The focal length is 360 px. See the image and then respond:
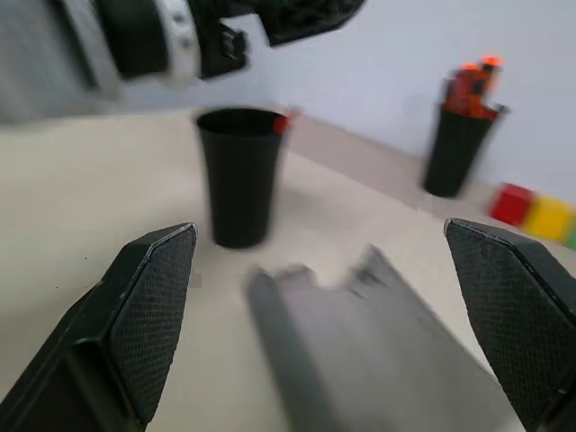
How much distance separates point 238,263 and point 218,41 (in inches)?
7.81

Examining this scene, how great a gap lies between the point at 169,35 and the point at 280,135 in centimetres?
15.0

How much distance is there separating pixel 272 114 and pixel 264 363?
0.665 feet

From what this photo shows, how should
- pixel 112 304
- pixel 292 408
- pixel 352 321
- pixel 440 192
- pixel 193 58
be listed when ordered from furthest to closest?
pixel 440 192 > pixel 352 321 > pixel 292 408 > pixel 193 58 > pixel 112 304

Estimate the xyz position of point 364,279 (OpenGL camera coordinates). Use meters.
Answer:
(0.069, -0.055, -0.305)

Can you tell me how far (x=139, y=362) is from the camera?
64 millimetres

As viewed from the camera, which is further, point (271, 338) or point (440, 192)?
point (440, 192)

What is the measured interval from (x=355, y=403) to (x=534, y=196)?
37.3 cm

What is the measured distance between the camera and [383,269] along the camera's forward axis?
319 millimetres

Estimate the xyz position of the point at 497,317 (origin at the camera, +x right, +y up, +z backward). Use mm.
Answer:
(46, -22, -76)

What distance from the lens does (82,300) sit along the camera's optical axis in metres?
0.06

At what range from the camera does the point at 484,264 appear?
0.266 ft

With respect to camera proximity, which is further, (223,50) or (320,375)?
(320,375)

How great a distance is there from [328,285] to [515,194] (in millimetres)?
291

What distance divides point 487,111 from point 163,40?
0.43 meters

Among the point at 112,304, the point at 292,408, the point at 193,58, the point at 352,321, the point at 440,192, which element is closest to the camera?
the point at 112,304

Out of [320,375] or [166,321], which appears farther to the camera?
[320,375]

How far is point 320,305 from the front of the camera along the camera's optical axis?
278mm

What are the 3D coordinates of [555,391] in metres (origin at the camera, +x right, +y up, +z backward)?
(0.046, -0.030, -0.060)

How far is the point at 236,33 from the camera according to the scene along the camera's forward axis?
0.555ft

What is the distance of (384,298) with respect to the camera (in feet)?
0.94

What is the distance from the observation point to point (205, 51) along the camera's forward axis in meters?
0.16

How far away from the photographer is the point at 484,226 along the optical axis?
8.8 centimetres
